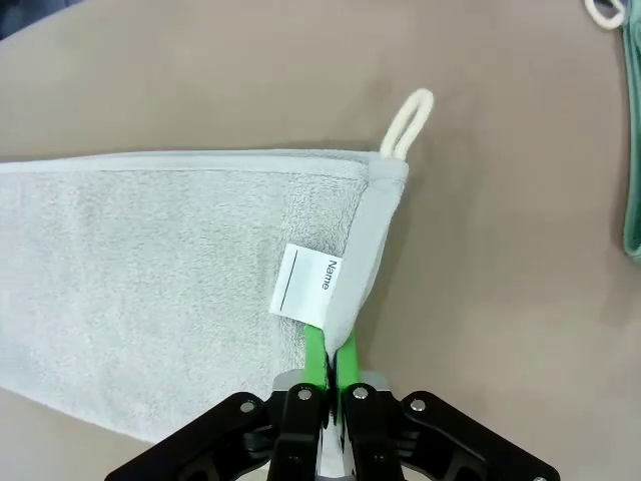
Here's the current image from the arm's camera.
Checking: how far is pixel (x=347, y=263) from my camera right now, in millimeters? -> 136 millimeters.
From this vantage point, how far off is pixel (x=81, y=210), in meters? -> 0.179 meters.
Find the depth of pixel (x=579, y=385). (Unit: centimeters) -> 17.7 centimeters.
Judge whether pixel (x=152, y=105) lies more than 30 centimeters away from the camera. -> Nope.
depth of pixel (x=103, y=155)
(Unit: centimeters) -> 17.2 centimeters.
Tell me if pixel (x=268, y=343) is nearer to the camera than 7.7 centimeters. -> Nope.
